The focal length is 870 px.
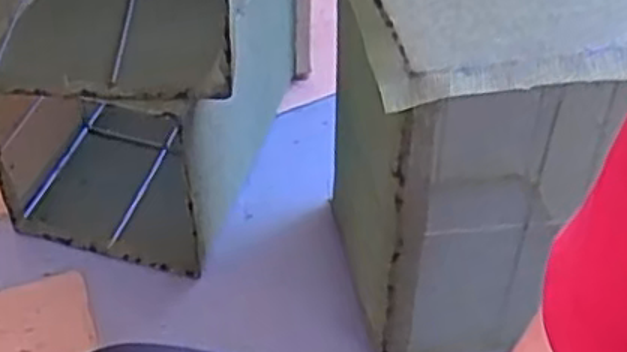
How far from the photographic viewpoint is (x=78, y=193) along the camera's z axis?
114.4cm

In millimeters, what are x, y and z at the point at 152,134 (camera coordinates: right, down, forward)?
(-229, -60, 1211)

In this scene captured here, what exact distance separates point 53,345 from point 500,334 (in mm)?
499

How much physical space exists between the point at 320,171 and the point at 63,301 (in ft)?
1.27

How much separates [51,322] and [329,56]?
0.62m

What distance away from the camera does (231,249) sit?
110.5 centimetres

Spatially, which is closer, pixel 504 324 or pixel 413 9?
pixel 413 9

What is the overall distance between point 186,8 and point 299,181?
11.47 inches

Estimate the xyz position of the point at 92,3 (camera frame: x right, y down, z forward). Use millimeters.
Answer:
(-265, -207, 1014)

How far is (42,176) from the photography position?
1121 millimetres

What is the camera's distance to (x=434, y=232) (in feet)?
2.76

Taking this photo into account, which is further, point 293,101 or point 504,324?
point 293,101

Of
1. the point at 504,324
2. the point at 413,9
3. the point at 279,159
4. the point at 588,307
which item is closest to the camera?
the point at 588,307

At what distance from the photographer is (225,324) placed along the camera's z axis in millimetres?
1038

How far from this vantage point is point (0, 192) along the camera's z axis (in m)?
1.10

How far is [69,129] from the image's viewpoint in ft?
3.68

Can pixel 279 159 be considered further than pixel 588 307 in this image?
Yes

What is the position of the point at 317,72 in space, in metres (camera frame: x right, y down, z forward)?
(0.004, -0.161, 1.354)

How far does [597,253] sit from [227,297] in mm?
762

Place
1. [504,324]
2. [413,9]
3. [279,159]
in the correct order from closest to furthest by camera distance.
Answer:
1. [413,9]
2. [504,324]
3. [279,159]

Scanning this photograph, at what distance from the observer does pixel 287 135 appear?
48.55 inches

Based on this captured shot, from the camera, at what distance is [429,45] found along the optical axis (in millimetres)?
720

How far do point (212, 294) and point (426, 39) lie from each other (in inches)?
18.63
